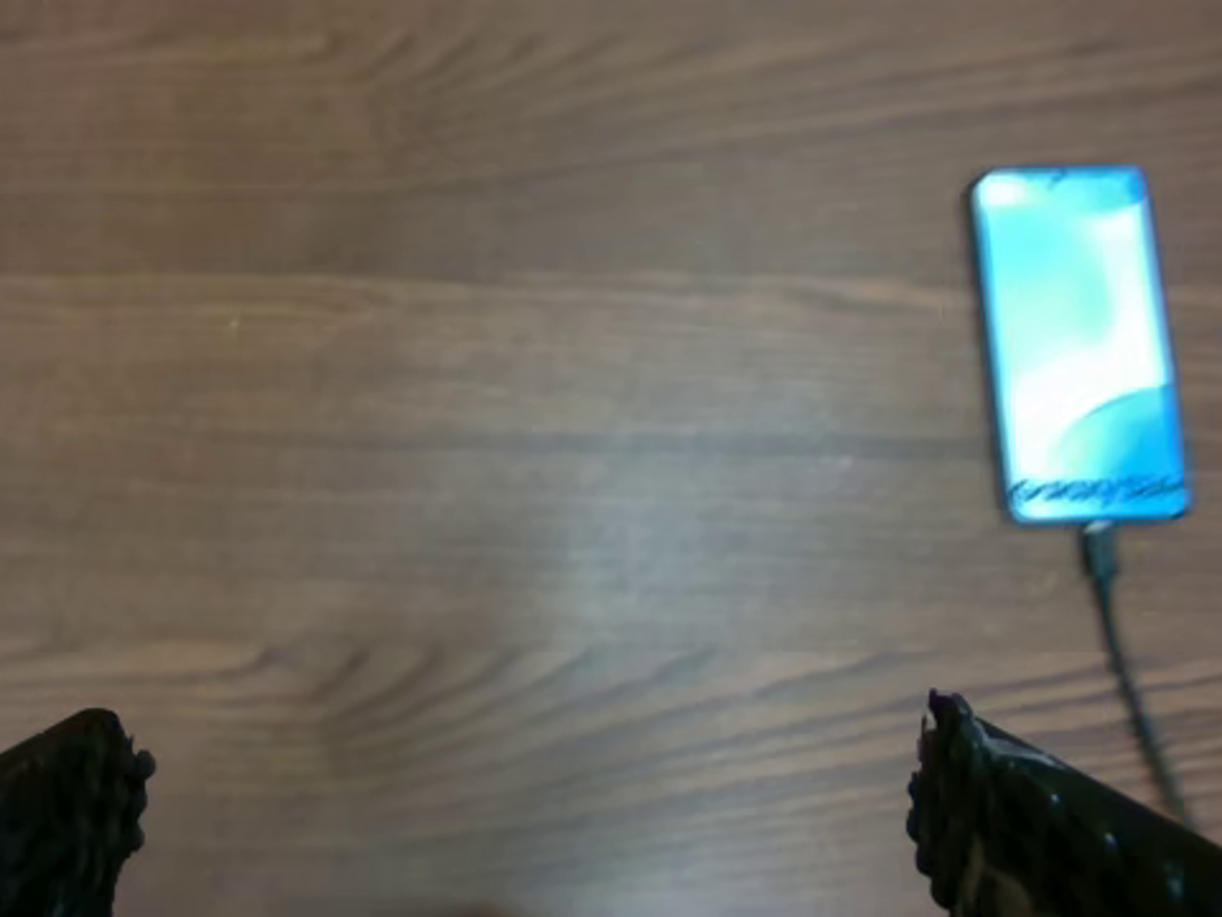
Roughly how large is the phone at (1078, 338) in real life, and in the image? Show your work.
Real size ≈ 15.9 cm
Opposite edges: (1059, 167), (1100, 521)
Size in pixels = √((1100 - 1059)² + (521 - 167)²) = 356 px
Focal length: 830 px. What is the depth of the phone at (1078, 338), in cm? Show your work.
Depth = focal length × real size / size in pixels = 830 × 15.9 / 356 = 37.1 cm
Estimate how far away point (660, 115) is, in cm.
38.3
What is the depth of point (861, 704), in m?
0.34
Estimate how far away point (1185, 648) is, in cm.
34.1
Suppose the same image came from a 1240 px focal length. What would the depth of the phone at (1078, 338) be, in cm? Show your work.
Depth = focal length × real size / size in pixels = 1240 × 15.9 / 356 = 55.4 cm
